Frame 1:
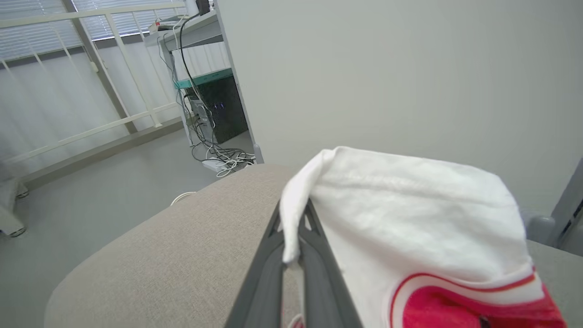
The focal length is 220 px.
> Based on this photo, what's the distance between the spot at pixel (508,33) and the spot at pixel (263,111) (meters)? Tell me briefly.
Straight line: 0.688 m.
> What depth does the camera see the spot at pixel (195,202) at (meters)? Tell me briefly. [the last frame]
The spot at pixel (195,202) sits about 0.449 m away.
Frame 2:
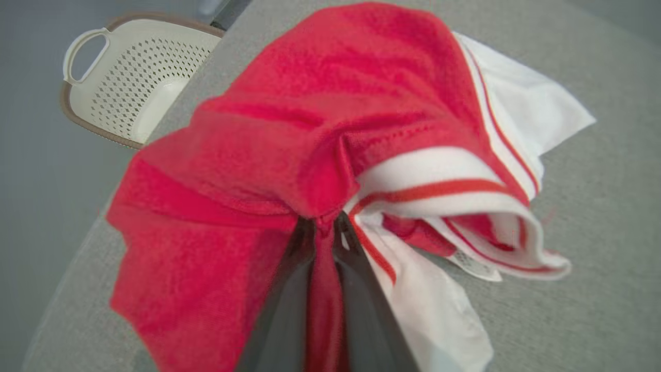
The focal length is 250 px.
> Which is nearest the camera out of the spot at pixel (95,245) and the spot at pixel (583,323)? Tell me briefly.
Should be the spot at pixel (583,323).
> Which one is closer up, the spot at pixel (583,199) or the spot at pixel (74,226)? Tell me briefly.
The closer one is the spot at pixel (583,199).
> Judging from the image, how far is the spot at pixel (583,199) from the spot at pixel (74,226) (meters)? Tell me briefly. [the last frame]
Best guess: 0.816 m.
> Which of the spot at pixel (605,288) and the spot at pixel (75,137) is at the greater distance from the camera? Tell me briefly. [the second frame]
Probably the spot at pixel (75,137).
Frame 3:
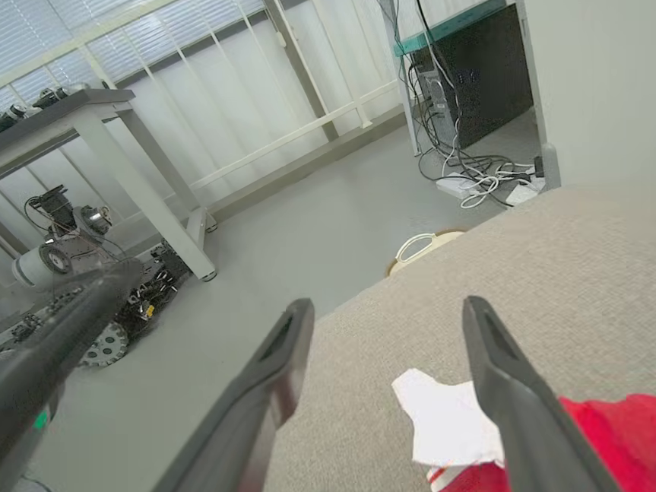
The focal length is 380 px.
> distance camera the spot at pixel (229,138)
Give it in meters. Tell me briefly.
About 2.172 m from the camera.
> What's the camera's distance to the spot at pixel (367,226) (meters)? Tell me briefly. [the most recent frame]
It's roughly 1.546 m from the lens.
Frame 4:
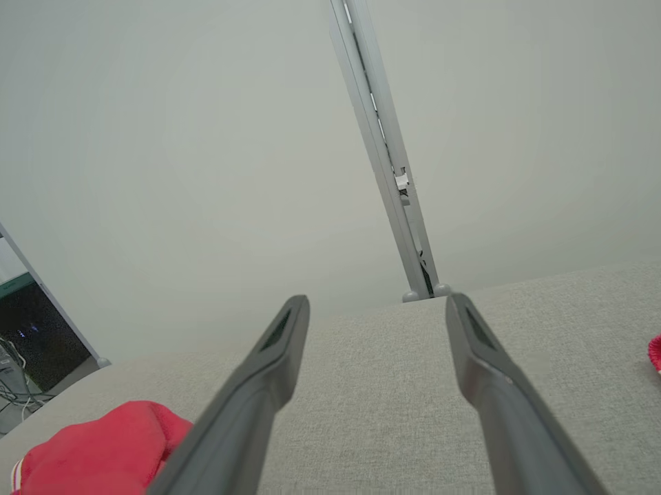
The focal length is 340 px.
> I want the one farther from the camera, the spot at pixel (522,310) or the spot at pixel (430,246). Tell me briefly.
That's the spot at pixel (430,246).
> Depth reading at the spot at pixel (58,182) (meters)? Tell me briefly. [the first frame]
Approximately 1.721 m.
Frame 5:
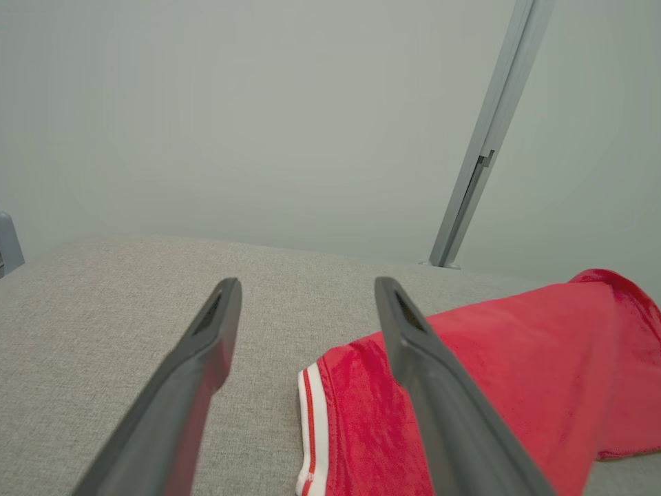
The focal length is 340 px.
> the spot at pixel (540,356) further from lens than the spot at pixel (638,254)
No.
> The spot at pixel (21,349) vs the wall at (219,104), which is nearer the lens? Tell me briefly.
The spot at pixel (21,349) is in front.
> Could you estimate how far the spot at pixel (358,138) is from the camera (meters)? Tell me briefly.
Roughly 0.645 m.
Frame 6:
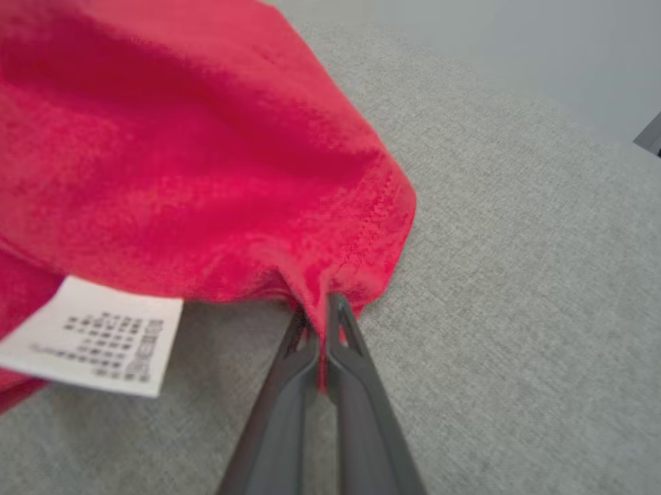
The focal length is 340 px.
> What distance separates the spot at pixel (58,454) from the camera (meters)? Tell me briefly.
Roughly 0.085 m.
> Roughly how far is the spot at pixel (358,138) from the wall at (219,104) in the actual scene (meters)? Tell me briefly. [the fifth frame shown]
Approximately 0.262 m.
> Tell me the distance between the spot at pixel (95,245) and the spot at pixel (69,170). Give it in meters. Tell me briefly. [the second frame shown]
I get 0.634 m.
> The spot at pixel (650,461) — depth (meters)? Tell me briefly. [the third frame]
0.161 m from the camera.
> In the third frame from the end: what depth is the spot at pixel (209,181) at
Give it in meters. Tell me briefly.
Its depth is about 0.743 m.
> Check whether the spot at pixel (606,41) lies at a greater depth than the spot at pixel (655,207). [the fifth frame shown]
No.
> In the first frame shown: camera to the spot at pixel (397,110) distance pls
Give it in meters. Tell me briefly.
Close to 0.528 m.
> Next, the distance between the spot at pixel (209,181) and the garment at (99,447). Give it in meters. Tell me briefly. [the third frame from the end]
The distance is about 0.558 m.
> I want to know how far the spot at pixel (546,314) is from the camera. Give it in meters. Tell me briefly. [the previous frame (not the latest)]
0.303 m, roughly.
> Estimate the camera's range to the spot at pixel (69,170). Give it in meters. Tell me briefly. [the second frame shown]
It's roughly 0.559 m from the lens.
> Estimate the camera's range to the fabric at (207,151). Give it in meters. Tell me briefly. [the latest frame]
I'd say 0.120 m.
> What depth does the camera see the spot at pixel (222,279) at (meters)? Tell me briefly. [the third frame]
1.828 m from the camera.
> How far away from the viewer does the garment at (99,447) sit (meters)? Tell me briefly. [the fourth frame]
Estimated at 0.272 m.
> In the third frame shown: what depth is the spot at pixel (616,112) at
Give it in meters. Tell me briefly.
0.580 m, roughly.
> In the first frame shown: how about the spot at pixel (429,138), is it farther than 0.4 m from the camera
Yes.
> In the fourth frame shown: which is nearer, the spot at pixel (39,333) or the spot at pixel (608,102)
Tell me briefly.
The spot at pixel (608,102) is closer to the camera.
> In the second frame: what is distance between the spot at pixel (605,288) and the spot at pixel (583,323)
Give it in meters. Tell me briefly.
That's roughly 0.023 m.
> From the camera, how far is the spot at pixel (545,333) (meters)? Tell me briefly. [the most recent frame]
0.121 m or so.
